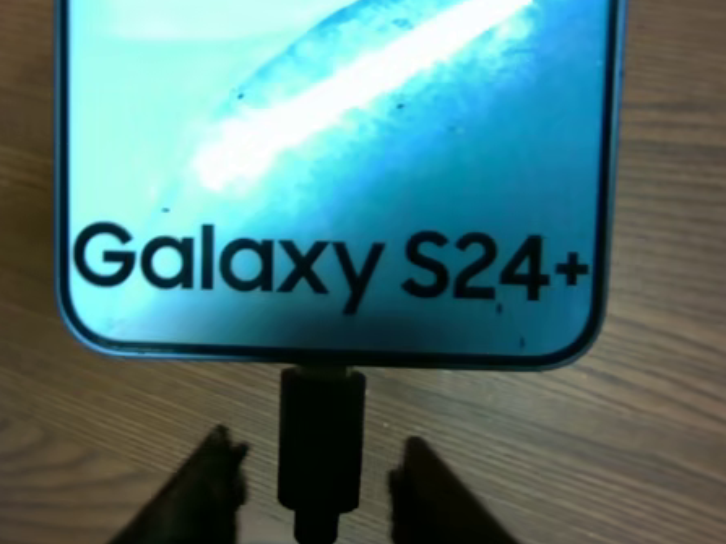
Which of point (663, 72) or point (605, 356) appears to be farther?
point (663, 72)

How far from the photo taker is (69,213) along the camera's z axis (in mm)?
70

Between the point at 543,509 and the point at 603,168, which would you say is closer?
the point at 603,168

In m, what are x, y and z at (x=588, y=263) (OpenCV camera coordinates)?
(0.030, -0.001, 0.073)

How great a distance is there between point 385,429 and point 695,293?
0.18 metres

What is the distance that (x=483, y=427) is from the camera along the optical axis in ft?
0.92

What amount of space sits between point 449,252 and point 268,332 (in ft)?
0.09

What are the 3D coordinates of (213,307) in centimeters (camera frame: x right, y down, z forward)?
(-2.0, 0.5, 7.1)

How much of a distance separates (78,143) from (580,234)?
7.0 centimetres

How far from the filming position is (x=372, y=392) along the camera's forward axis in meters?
0.28

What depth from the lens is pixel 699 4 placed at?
31.3 cm

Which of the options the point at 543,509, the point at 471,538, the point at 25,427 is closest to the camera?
the point at 471,538

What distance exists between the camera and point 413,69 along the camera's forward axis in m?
0.07

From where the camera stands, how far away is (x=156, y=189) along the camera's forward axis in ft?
0.23

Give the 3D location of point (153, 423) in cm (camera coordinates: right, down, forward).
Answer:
(-12.0, 8.6, 29.4)

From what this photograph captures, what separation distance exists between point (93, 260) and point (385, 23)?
0.05m

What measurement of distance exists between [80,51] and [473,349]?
6.8cm

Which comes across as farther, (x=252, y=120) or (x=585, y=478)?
(x=585, y=478)

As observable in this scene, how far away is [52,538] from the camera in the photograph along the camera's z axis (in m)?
0.29

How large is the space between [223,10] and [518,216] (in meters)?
0.05

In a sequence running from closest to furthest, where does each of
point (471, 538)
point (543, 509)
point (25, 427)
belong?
point (471, 538) → point (543, 509) → point (25, 427)

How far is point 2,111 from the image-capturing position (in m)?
0.34

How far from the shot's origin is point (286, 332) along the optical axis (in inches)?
2.85
